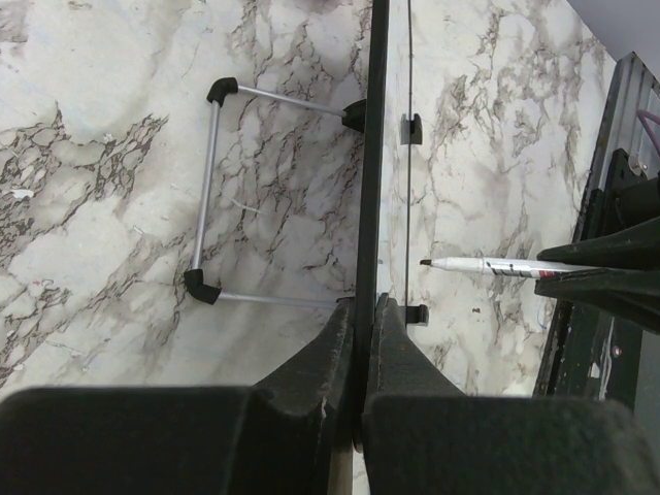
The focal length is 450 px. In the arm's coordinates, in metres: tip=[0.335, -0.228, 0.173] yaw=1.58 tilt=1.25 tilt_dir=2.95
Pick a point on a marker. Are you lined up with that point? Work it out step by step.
Marker: at (527, 268)
Spot straight below the gripper: (242, 352)
Gap right in the image ≈ 0.120 m
Gap up in the image ≈ 0.041 m
Image right, in the arm's axes = (cos(yaw), sin(yaw)) = (cos(1.58), sin(1.58)) = (-0.009, 1.000)
Image up, in the arm's axes = (-sin(yaw), cos(yaw)) = (-1.000, -0.009)
Move = gap right · image right + gap up · image up = 0.120 · (-0.009, 1.000) + 0.041 · (-1.000, -0.009) = (-0.042, 0.120) m
New position = tip + move = (0.335, -0.228) + (-0.042, 0.120) = (0.293, -0.108) m
Length of the move = √((-0.042)² + 0.120²) = 0.127 m
Lined up (within 0.02 m)? 0.127 ≥ 0.02, so no
